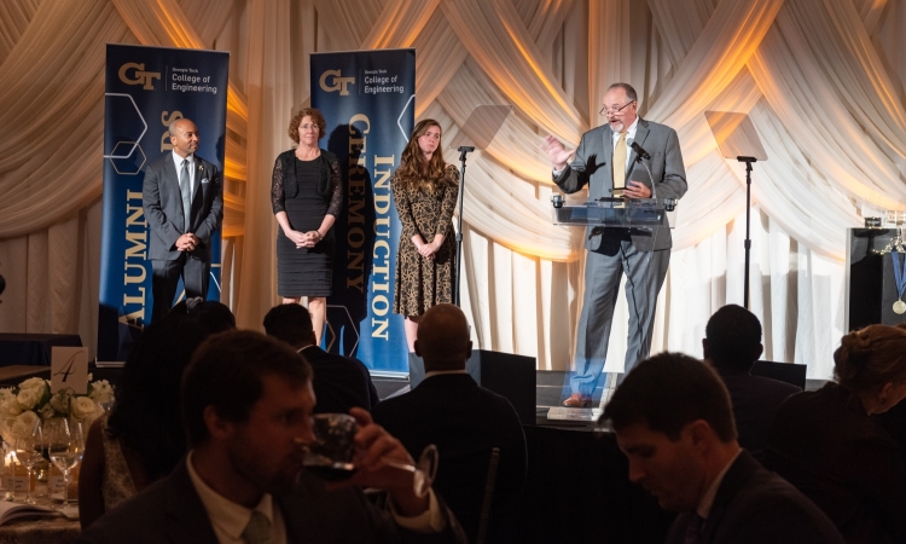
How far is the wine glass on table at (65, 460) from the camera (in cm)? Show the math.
Endpoints: (57, 418), (68, 507)
Real span: about 23.6 cm
Apparent span = sqrt((68 - 57)^2 + (507 - 418)^2) = 90 px
Focal length: about 1030 px
Depth = focal length * real span / apparent span = 1030 * 23.6 / 90 = 270.1 cm
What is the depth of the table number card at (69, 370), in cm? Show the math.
Endpoints: (74, 346), (74, 394)
Real span: about 13.6 cm
Apparent span = 394 - 346 = 48 px
Depth = focal length * real span / apparent span = 1030 * 13.6 / 48 = 291.8 cm
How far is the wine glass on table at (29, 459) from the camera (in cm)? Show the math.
Endpoints: (36, 422), (36, 501)
Real span: about 20.9 cm
Apparent span = 501 - 422 = 79 px
Depth = focal length * real span / apparent span = 1030 * 20.9 / 79 = 272.5 cm
